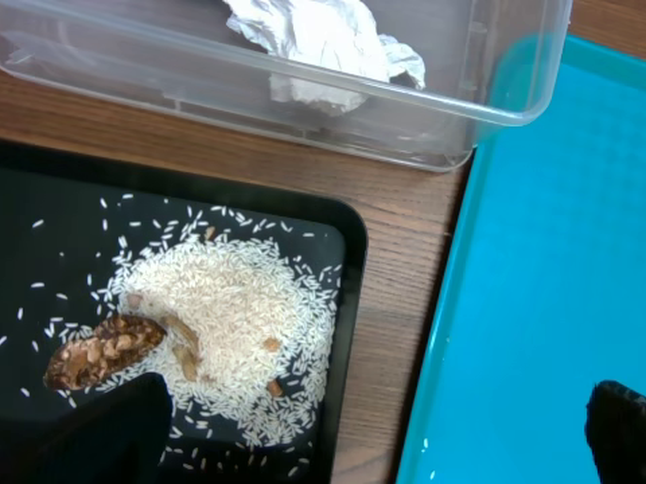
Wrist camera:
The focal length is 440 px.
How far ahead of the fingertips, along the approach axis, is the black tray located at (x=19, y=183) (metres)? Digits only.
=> 0.186
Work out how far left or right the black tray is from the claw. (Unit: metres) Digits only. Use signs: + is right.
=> -0.223
